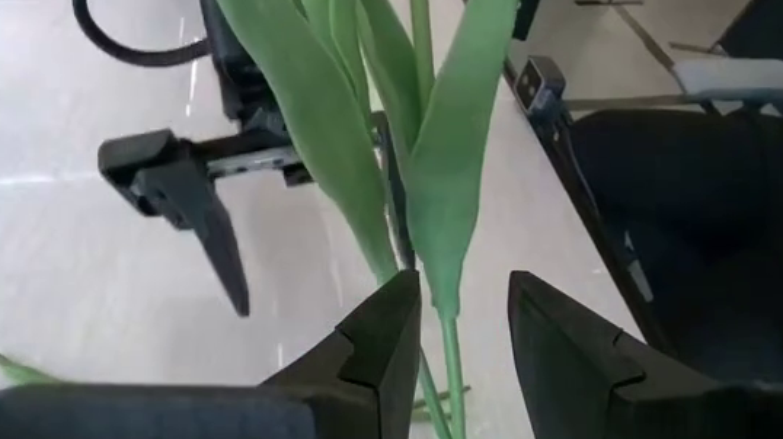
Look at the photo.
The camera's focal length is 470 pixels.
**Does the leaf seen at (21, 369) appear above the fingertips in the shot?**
no

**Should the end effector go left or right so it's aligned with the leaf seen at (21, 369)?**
left

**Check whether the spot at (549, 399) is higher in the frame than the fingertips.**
no

